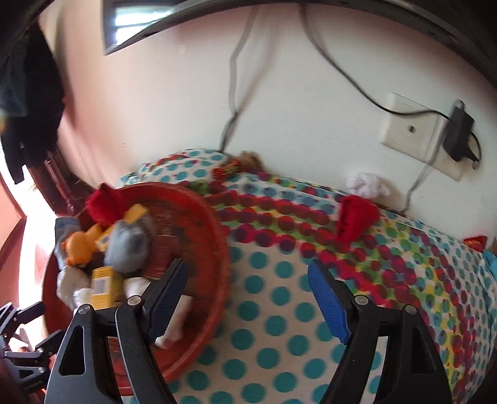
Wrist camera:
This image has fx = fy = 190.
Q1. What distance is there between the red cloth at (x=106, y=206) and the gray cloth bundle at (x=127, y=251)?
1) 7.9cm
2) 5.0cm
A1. 1

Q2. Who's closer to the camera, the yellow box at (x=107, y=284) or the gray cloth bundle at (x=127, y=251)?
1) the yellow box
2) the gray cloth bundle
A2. 1

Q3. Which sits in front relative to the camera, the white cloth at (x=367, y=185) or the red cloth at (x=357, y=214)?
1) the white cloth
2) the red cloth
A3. 2

